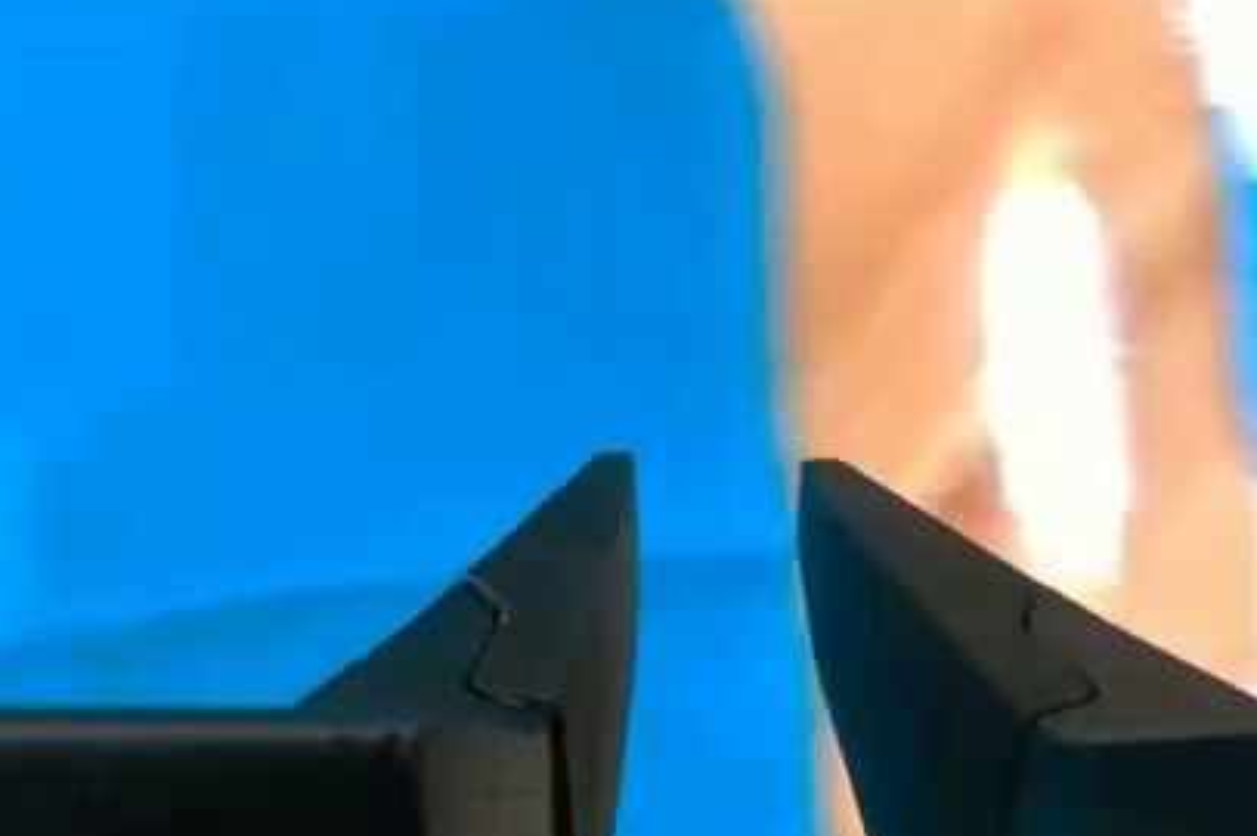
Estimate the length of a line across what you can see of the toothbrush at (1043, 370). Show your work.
Physical size: about 2.3 cm
Edge pixels: (980, 375), (1119, 365)
Size in pixels = sqrt((1119 - 980)^2 + (375 - 365)^2) = 139 px
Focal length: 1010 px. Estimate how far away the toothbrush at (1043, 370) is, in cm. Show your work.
Depth = focal length * physical size / size in pixels = 1010 * 2.3 / 139 = 16.7 cm
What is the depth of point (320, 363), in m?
0.144
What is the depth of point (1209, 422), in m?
0.161
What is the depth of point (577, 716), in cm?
6.5
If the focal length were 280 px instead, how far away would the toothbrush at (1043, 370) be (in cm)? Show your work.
Depth = focal length * physical size / size in pixels = 280 * 2.3 / 139 = 4.6 cm
